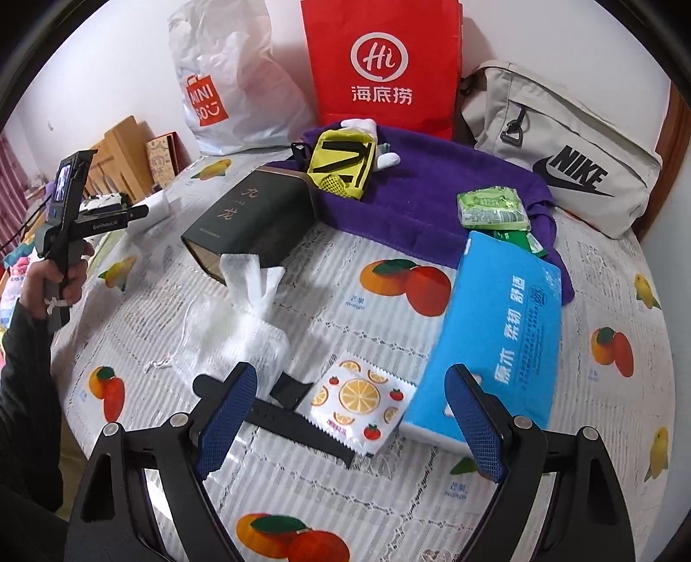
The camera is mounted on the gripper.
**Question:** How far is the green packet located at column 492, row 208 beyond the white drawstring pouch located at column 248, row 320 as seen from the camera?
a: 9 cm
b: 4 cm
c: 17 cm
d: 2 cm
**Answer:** b

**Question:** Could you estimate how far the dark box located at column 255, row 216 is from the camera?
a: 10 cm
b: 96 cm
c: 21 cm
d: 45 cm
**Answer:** c

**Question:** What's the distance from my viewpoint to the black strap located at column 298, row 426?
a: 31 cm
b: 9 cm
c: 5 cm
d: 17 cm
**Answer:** d

